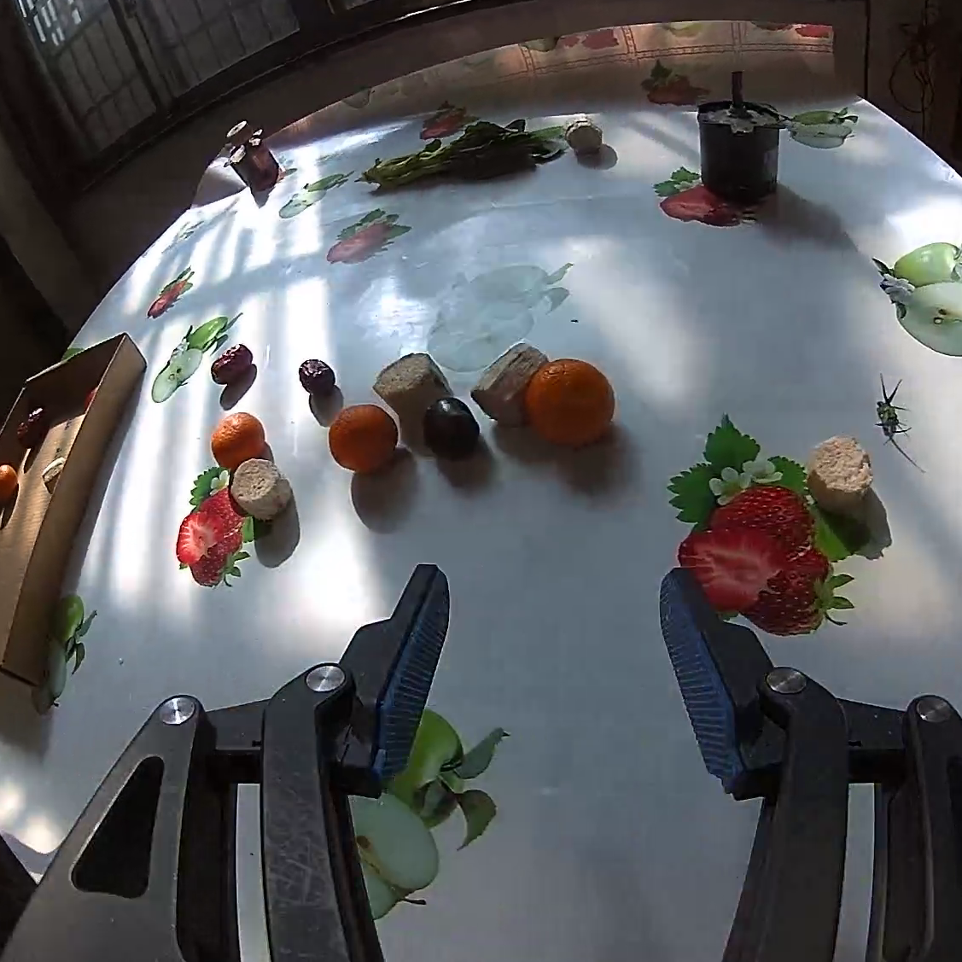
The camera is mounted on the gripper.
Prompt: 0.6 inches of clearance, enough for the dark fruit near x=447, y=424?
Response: no

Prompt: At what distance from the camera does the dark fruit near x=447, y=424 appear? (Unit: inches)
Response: Roughly 8.7 inches.

